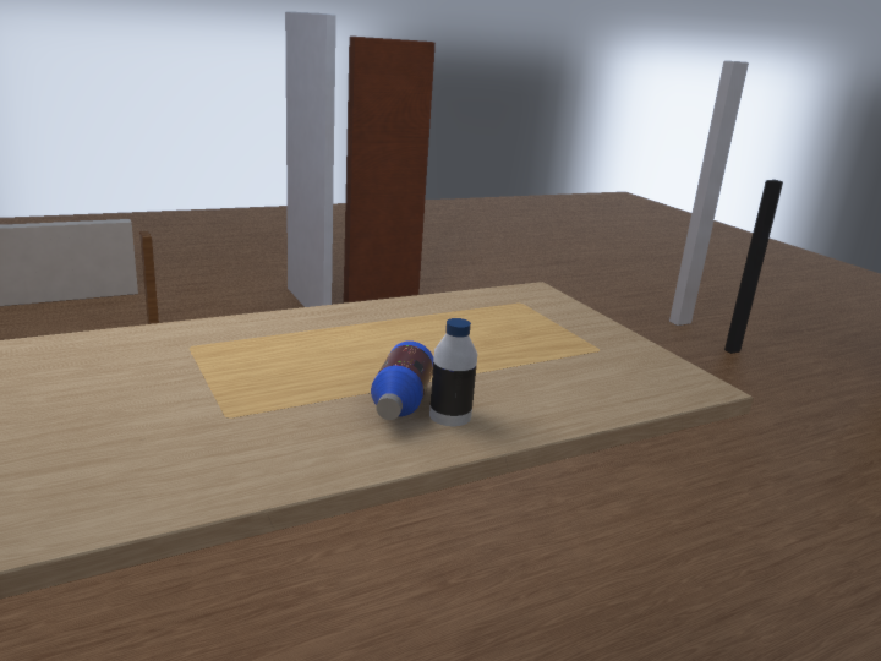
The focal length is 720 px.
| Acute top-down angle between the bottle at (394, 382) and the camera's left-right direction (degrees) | 80 |
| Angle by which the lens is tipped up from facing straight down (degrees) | 68 |
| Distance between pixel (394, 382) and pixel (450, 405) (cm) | 8 |
